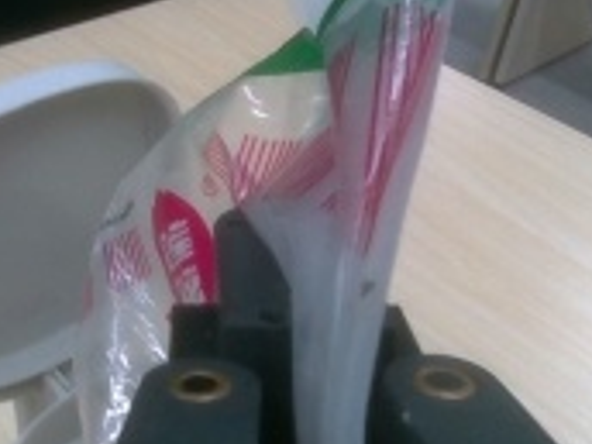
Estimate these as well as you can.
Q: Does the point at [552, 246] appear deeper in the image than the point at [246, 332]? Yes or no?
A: Yes.
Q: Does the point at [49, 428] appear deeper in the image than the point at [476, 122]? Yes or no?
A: No.
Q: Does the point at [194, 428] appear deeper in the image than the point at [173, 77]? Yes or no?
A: No.
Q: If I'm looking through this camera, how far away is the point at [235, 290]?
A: 8.9 centimeters.
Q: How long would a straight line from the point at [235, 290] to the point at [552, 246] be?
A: 36.2 centimeters.
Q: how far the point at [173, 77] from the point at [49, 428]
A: 35.8 centimeters.
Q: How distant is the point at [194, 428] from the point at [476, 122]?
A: 46.8 centimeters.
